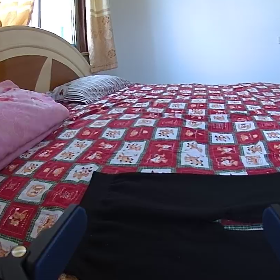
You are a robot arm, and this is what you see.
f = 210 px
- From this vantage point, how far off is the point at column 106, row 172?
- 1.8 ft
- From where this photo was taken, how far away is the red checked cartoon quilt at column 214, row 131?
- 2.4 ft
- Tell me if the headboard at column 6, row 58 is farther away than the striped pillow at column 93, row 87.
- nope
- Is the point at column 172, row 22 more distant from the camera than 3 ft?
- yep
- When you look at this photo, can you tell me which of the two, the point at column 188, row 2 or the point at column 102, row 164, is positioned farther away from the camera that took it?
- the point at column 188, row 2
